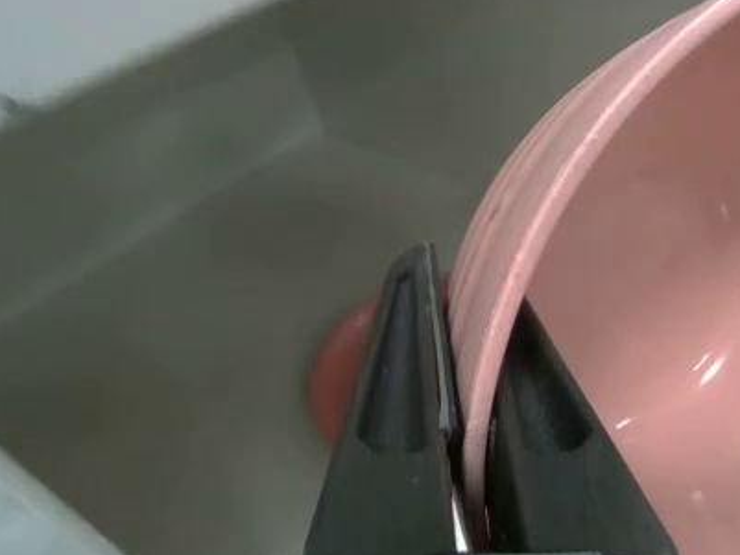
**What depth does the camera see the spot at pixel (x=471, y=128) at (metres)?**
About 0.504m from the camera.

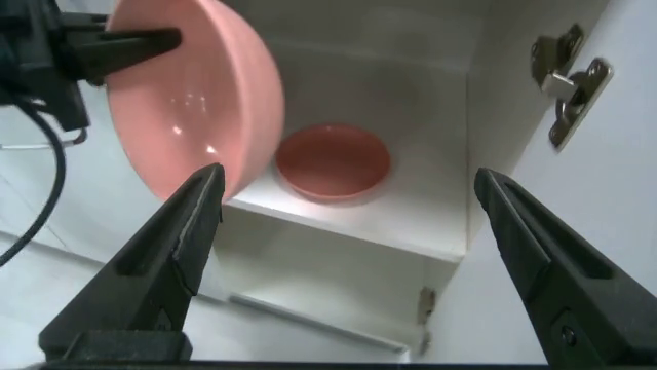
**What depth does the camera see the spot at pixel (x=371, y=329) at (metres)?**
About 0.613m from the camera.

